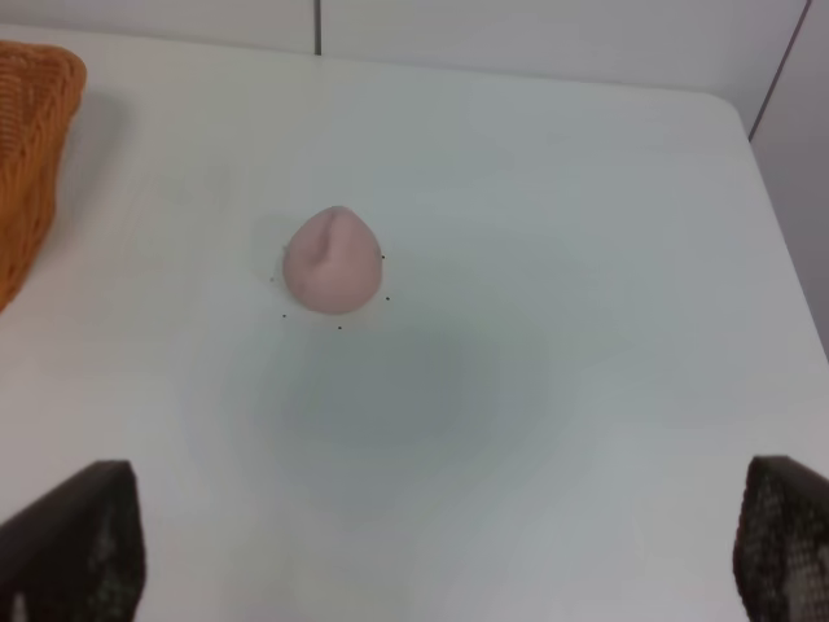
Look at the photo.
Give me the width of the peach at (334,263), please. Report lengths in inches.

Around 2.5 inches, I'd say.

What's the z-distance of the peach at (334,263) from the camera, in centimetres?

Approximately 46.1 centimetres.

